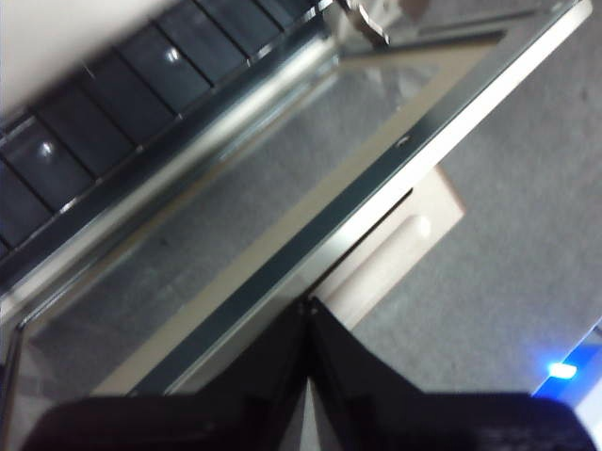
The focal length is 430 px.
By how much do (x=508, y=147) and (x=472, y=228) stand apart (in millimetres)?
72

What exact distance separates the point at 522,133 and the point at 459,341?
0.169 metres

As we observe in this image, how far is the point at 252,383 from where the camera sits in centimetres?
8.2

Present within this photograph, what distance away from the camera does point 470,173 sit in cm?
32.5

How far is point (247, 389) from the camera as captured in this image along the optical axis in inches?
3.16

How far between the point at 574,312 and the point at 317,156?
0.736ft

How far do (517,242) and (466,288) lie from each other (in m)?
0.054

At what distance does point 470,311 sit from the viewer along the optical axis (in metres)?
0.312

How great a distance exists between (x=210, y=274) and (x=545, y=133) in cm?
28.0

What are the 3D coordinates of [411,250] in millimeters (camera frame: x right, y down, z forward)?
(38, 9, 146)

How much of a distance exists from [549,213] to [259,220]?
22.2 cm

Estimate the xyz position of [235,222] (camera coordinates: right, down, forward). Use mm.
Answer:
(-47, -2, 304)

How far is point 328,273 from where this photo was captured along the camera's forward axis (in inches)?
5.22

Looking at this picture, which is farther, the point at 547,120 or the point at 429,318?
the point at 547,120

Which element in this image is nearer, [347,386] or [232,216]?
[347,386]

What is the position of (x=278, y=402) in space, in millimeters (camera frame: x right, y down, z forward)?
(-4, 33, 79)

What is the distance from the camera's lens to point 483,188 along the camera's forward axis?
0.325 m

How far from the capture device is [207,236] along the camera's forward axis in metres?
0.301

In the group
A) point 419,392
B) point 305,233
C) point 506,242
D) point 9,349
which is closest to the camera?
point 419,392

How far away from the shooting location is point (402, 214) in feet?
0.461

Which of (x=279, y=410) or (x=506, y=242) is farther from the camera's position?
(x=506, y=242)

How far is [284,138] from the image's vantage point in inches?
12.34

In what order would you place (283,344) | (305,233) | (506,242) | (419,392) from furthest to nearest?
1. (506,242)
2. (305,233)
3. (283,344)
4. (419,392)
